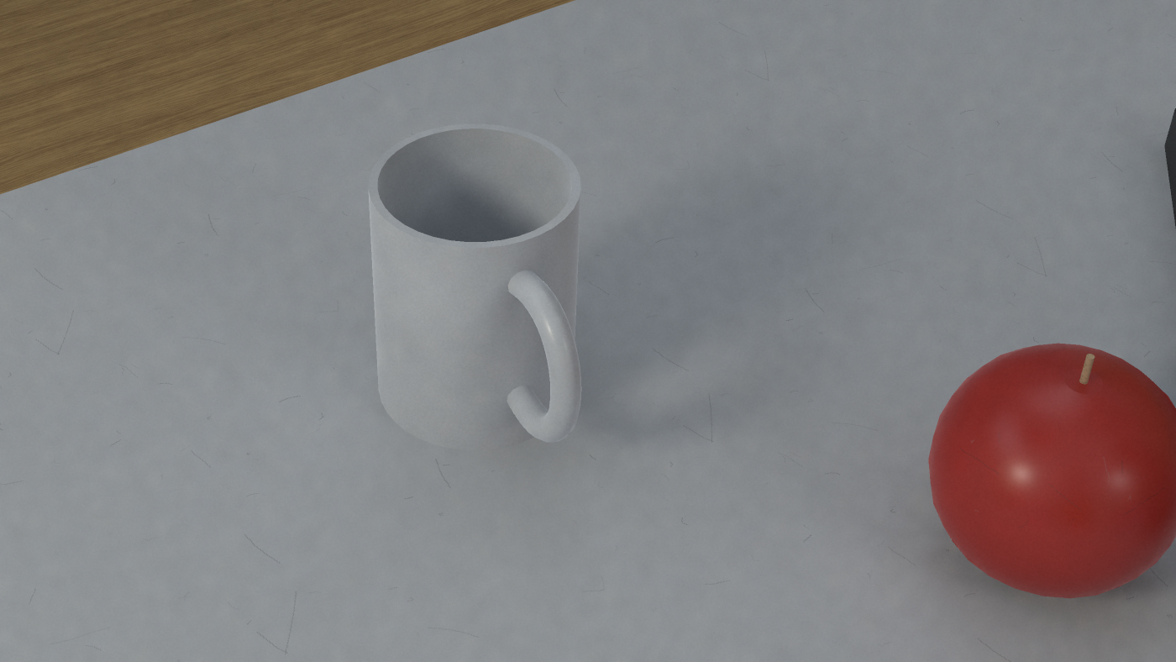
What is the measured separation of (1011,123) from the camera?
814 mm

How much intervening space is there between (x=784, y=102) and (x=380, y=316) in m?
0.264

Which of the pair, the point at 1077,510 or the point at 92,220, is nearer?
the point at 1077,510

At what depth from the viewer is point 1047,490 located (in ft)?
1.820

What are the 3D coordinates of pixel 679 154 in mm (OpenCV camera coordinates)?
(39, -74, 786)

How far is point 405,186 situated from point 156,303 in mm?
122

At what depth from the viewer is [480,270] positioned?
0.594m

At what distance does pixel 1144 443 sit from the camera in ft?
1.831

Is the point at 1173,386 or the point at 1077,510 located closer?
the point at 1077,510

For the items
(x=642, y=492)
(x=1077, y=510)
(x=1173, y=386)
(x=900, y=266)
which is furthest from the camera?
(x=900, y=266)

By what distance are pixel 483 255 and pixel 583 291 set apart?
0.128 m

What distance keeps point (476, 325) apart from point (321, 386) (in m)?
0.086

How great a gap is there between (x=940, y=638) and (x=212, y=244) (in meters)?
0.323

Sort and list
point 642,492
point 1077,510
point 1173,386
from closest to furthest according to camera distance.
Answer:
point 1077,510
point 642,492
point 1173,386

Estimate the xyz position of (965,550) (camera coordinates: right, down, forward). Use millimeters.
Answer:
(119, 69, 585)

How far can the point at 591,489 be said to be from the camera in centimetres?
63.2

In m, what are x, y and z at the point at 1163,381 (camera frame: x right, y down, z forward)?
(0.212, 0.019, 0.685)

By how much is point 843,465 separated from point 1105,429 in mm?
112

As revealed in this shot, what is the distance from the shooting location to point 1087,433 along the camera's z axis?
0.556 m

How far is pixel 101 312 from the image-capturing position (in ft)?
2.279

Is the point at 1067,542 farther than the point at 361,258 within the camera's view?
No

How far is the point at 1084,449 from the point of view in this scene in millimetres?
554

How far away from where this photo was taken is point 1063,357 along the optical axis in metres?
0.579
